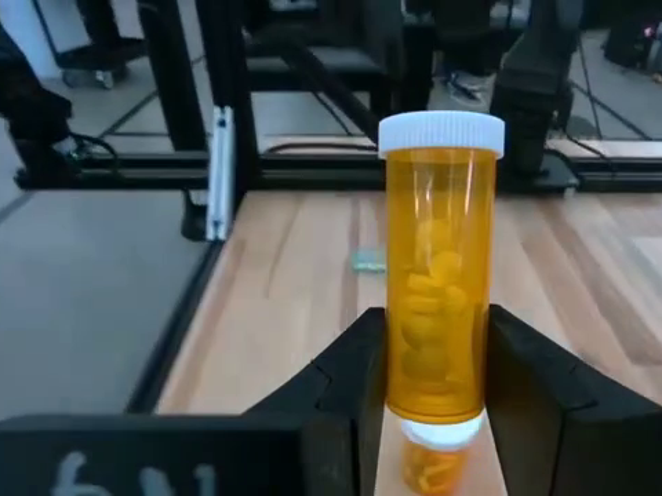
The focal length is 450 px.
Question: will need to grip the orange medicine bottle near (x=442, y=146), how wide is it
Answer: 2.1 cm

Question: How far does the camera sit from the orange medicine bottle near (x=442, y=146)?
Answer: 8.5 cm

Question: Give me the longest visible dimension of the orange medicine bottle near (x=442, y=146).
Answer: 6.1 cm

